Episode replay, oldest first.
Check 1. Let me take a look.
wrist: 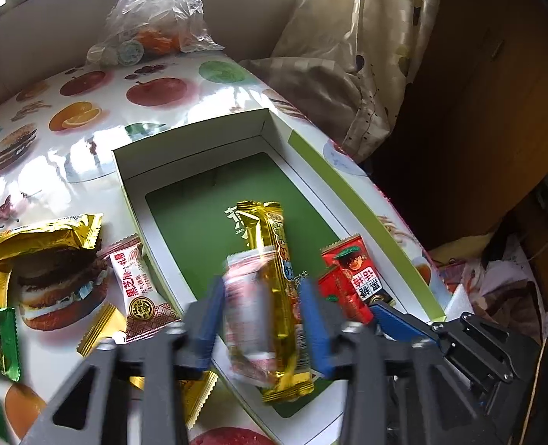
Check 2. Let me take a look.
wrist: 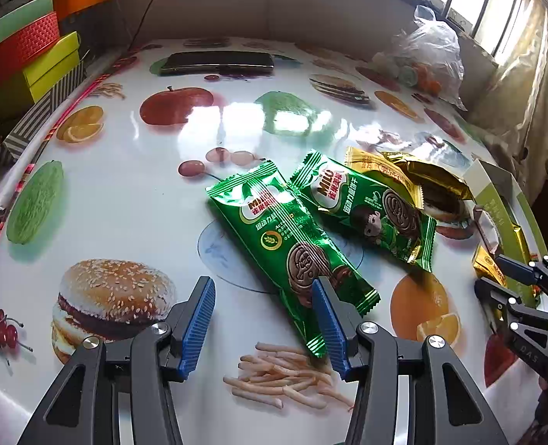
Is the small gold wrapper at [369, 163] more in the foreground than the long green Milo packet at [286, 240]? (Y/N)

N

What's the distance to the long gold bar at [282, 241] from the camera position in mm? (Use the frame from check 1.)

around 155 millimeters

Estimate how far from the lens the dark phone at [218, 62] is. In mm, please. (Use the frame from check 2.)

around 274 millimeters

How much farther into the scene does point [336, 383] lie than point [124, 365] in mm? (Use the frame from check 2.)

around 54 millimeters

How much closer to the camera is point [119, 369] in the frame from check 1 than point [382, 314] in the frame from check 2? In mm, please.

82 millimeters

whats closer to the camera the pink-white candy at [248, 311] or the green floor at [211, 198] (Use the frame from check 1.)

the pink-white candy

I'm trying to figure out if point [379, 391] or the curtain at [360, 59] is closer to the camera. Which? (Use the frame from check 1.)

point [379, 391]

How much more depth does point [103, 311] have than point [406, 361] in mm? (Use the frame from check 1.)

around 46 millimeters

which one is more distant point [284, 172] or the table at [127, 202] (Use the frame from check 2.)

point [284, 172]

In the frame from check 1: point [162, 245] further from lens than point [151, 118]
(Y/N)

N

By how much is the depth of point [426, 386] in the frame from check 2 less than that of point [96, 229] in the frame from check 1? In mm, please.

83 millimeters

